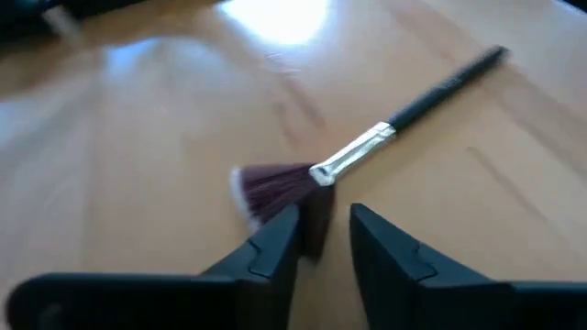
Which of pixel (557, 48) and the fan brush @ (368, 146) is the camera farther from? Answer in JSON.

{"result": "pixel (557, 48)"}

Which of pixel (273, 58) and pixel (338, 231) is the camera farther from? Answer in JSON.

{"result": "pixel (273, 58)"}

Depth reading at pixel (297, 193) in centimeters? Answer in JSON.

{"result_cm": 11.6}

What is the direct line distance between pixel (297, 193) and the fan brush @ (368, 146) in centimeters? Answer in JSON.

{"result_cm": 3.6}

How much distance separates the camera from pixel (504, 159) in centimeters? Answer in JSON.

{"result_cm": 11.5}

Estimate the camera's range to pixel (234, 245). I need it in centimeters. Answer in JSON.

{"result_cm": 11.0}

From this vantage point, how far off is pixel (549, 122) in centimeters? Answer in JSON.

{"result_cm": 12.2}

